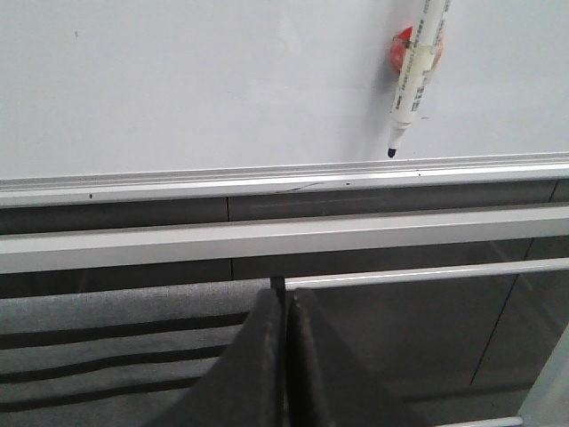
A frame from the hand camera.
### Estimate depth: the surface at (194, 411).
Maybe 6.3 centimetres.

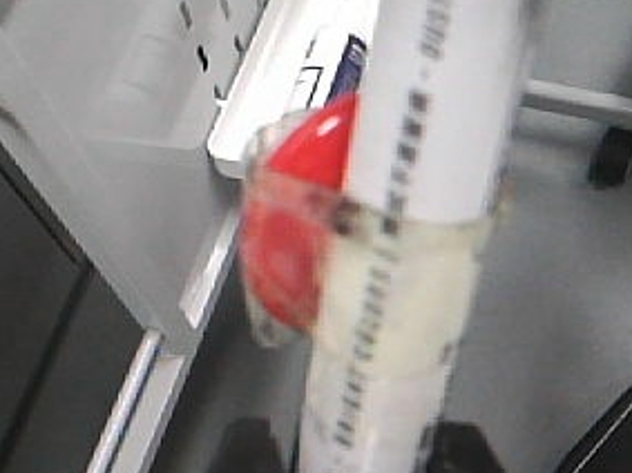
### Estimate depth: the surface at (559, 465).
Maybe 109.7 centimetres.

